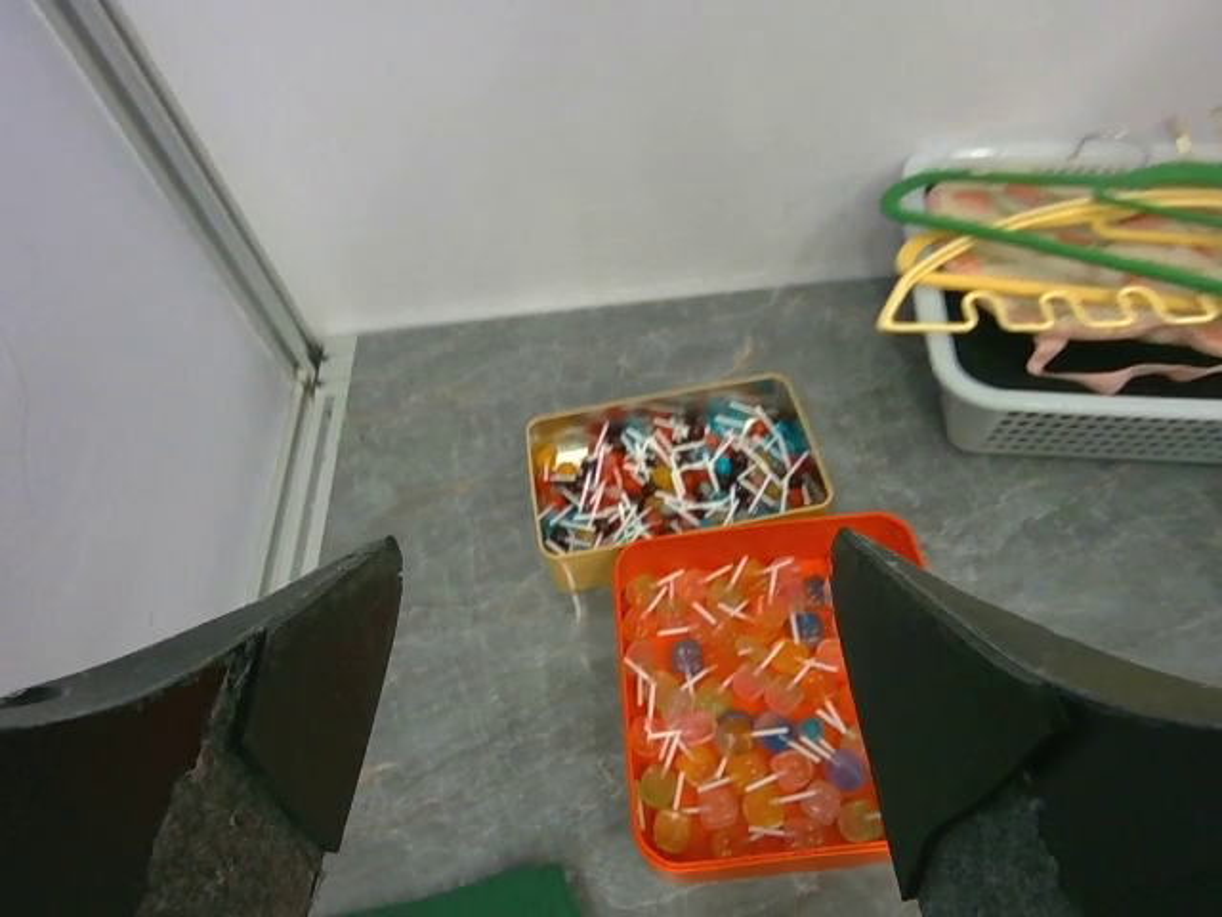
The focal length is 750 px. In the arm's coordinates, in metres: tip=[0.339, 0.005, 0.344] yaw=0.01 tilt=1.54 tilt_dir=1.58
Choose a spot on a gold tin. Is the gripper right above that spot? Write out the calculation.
Gold tin: pixel (579, 572)
Going straight down, the gripper lands at: (675, 857)
Offset right in the picture ≈ -0.053 m
Offset up in the picture ≈ 0.166 m
Picture right, in the arm's axes = (cos(yaw), sin(yaw)) = (cos(0.01), sin(0.01)) = (1.000, 0.010)
Picture up, in the arm's axes = (-sin(yaw), cos(yaw)) = (-0.010, 1.000)
Move = offset right × picture right + offset up × picture up = -0.053 × (1.000, 0.010) + 0.166 × (-0.010, 1.000) = (-0.055, 0.165) m
Goal = tip + move = (0.339, 0.005) + (-0.055, 0.165) = (0.284, 0.170) m
Length of the move = √((-0.055)² + 0.165²) = 0.174 m
Lined up (within 0.02 m)? 0.174 ≥ 0.02, so no
